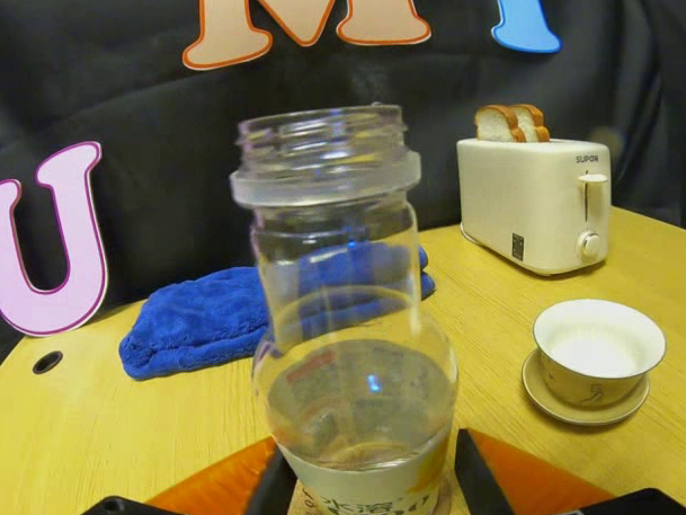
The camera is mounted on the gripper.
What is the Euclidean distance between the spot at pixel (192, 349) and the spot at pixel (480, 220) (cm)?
35.9
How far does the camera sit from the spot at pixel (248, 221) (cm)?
48.8
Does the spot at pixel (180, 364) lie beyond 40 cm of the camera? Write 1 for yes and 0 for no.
0
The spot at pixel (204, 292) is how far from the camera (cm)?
38.3
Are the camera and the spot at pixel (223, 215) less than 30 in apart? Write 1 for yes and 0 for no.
1
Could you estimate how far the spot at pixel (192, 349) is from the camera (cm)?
30.4
